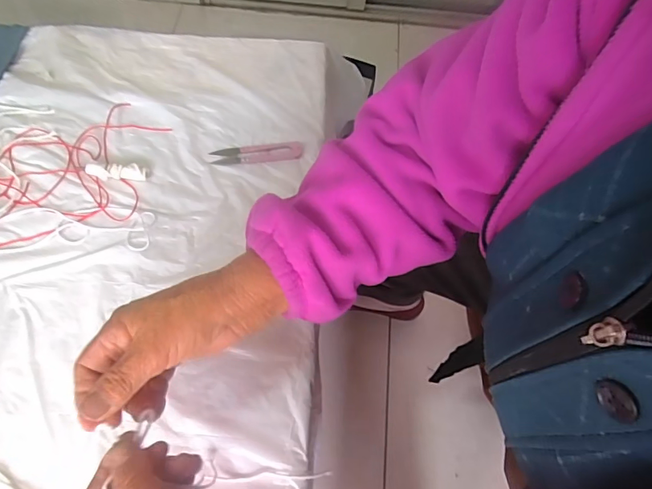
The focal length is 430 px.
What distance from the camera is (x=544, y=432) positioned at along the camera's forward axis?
0.204m

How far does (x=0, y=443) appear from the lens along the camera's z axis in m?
0.343

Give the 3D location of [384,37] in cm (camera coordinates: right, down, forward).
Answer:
(15.5, -56.5, 119.6)

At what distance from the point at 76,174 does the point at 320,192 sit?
0.315 metres

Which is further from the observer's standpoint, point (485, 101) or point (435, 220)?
point (435, 220)

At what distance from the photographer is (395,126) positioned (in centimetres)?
32.5

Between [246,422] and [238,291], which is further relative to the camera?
[246,422]

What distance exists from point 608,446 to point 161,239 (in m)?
0.387

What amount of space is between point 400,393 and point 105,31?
0.760 meters

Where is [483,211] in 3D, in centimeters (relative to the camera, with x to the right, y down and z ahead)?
(10.6, -2.2, 30.7)

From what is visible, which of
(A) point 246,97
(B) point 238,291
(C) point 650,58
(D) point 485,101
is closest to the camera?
(C) point 650,58

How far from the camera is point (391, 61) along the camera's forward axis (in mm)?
1189

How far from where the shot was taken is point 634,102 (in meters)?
0.179

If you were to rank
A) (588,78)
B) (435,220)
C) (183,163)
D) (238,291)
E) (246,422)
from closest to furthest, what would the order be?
(588,78) < (238,291) < (435,220) < (246,422) < (183,163)

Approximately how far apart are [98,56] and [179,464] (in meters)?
0.510

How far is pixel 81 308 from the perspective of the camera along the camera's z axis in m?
0.396

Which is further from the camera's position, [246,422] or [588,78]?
[246,422]

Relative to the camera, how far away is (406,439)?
787mm

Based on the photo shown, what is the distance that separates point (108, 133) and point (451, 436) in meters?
0.737

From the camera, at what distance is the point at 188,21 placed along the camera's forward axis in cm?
124.8

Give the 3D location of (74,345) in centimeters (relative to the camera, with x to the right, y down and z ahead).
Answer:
(-23.6, 9.5, 38.2)

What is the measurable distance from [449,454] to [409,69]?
683mm

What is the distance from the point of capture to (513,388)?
0.221m
